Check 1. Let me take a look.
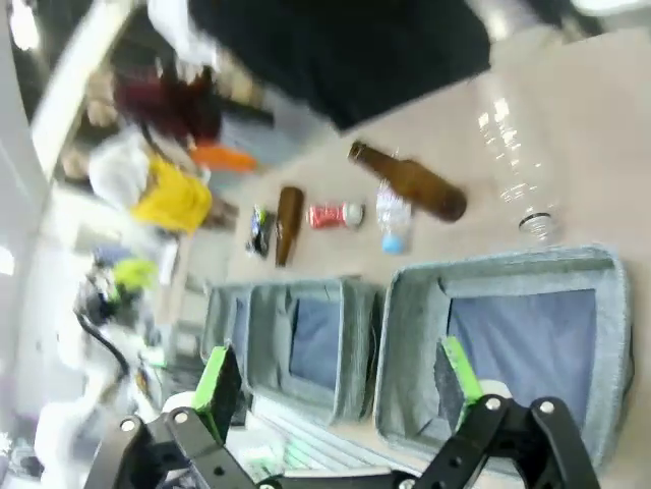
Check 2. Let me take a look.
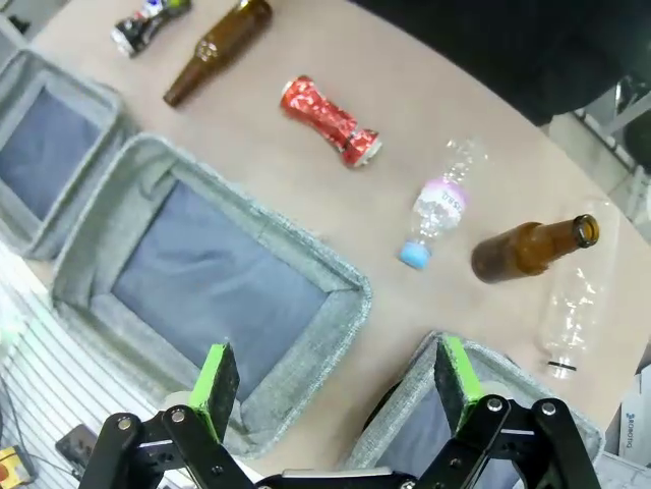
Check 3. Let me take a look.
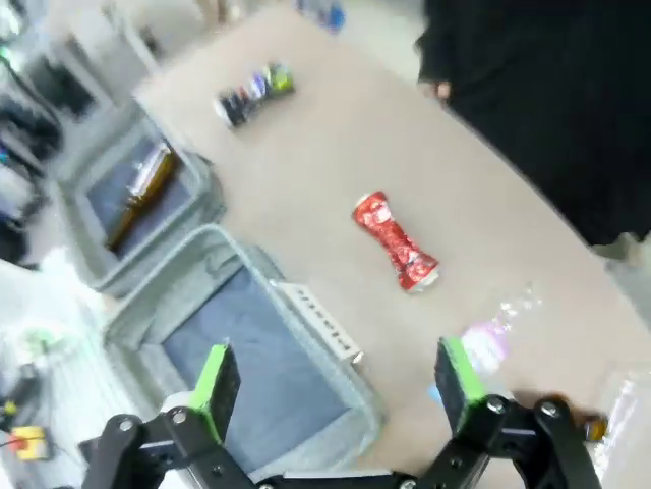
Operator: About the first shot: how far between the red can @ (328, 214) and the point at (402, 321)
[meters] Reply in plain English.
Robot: Measured in 3D, the distance from the red can @ (328, 214) to the point at (402, 321) is 0.29m.
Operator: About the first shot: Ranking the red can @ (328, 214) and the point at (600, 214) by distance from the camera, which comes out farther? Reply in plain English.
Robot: Between the red can @ (328, 214) and the point at (600, 214), the greater distance from the camera belongs to the red can @ (328, 214).
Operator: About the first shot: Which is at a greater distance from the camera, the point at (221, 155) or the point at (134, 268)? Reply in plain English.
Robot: In terms of distance to the camera, between the point at (221, 155) and the point at (134, 268) the larger belongs to the point at (134, 268).
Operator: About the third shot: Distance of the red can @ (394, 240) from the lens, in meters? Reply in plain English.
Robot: The z-distance from the camera to the red can @ (394, 240) is 0.41m.
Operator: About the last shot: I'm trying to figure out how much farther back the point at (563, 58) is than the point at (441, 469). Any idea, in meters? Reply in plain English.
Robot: How much farther the point at (563, 58) is than the point at (441, 469) from the camera: 0.24m.
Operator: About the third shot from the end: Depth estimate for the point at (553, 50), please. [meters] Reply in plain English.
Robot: The point at (553, 50) lies at roughly 0.40m from the camera.
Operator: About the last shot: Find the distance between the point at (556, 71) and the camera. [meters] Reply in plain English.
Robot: The point at (556, 71) has a depth from the camera of 0.34m.
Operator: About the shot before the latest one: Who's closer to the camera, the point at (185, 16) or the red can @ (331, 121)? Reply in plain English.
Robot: In the depth comparison of the point at (185, 16) and the red can @ (331, 121), the closer one is the red can @ (331, 121).
